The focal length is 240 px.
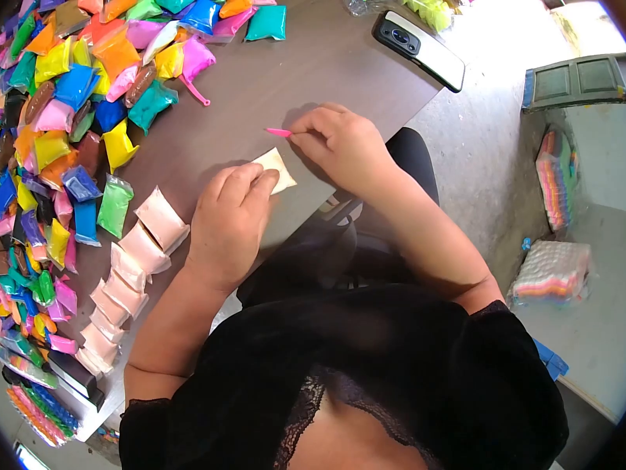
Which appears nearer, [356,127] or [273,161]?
[356,127]

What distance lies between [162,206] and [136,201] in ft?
0.152

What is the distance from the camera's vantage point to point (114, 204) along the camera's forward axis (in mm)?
231

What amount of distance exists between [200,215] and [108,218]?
0.160 metres

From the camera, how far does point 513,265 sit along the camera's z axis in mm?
1258

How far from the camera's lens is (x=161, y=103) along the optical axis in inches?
8.62

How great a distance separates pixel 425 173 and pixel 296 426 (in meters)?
0.490

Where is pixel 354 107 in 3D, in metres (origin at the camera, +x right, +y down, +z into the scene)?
(0.056, -0.167, 0.283)

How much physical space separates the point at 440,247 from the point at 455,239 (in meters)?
0.024

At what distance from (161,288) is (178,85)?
271 mm

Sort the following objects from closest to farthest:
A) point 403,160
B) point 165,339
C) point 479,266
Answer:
1. point 165,339
2. point 479,266
3. point 403,160

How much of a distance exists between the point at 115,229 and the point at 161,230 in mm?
77

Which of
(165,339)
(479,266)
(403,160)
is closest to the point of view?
(165,339)

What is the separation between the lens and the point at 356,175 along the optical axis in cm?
23.7

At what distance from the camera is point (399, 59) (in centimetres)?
27.2

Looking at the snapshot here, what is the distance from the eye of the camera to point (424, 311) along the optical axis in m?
0.215

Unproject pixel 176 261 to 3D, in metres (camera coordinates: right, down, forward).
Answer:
(-0.173, 0.034, 0.270)

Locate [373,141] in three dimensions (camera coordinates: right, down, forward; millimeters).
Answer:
(63, -95, 228)

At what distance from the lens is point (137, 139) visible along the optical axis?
0.753 ft

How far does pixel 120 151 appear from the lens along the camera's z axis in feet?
0.692

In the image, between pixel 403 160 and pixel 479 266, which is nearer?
pixel 479 266

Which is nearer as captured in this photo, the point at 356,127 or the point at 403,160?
the point at 356,127

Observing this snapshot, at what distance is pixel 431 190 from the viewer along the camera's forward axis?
0.457 metres
